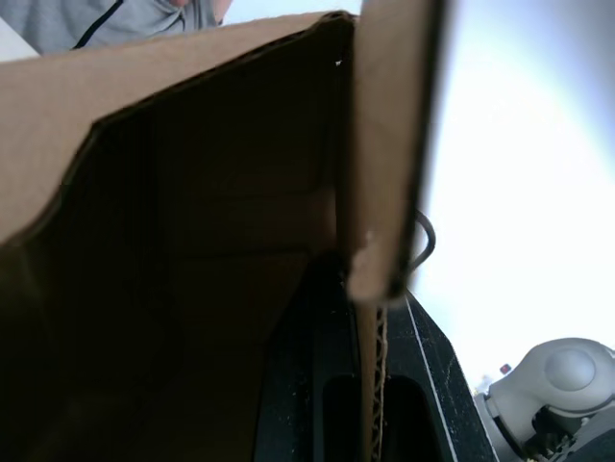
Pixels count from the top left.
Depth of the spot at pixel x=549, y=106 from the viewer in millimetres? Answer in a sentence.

From where the picture was taken, the spot at pixel x=549, y=106 is about 819 mm away.

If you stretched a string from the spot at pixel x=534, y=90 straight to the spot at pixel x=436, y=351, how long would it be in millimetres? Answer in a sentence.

Going straight from the spot at pixel x=534, y=90 to the spot at pixel x=436, y=351 covers 949 mm.

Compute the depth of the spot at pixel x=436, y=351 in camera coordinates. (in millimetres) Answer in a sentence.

Looking through the camera, the spot at pixel x=436, y=351 is about 65 mm away.

